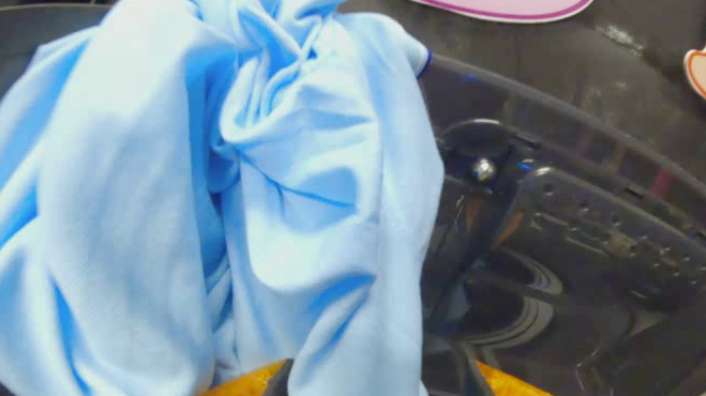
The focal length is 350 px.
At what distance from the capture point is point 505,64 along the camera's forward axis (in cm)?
28.3

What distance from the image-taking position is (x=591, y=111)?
270mm

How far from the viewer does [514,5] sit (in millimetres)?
253

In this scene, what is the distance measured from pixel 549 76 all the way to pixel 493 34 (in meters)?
0.068

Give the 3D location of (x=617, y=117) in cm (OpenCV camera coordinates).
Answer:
(25.0, -10.0, 26.2)

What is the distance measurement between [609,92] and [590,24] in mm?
80

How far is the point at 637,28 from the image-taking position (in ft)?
0.701

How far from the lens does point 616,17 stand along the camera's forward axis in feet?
0.718

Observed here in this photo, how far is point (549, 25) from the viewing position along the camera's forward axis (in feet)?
0.822

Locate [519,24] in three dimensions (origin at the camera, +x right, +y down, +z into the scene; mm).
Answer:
(144, -191, 261)

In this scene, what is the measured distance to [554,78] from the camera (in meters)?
0.272

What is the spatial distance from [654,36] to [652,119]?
10.2 cm

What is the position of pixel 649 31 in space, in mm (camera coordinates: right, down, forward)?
(274, -202, 209)

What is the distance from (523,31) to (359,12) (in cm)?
15.8

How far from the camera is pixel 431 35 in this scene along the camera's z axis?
0.294 m

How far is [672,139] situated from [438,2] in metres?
0.283

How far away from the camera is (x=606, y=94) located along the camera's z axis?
0.846 ft

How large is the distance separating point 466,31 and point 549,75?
0.294 ft
